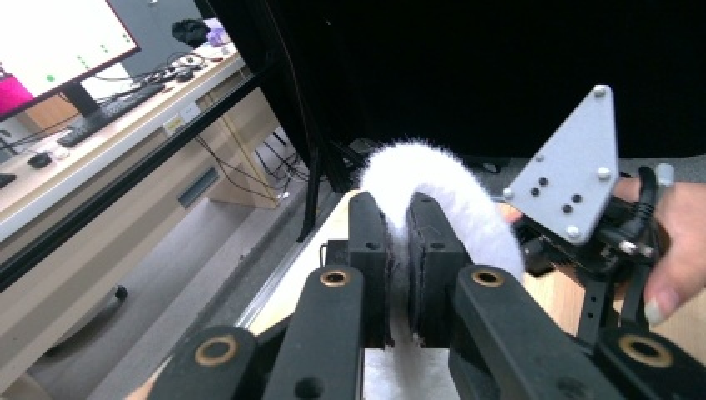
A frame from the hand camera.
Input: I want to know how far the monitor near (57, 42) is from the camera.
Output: 136.8 cm
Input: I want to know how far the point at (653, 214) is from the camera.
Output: 19.9 cm
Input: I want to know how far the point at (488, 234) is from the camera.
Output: 13.0 cm
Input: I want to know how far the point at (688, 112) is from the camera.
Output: 111.9 cm
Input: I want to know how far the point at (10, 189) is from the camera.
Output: 113.0 cm
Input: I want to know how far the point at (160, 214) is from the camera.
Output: 140.6 cm
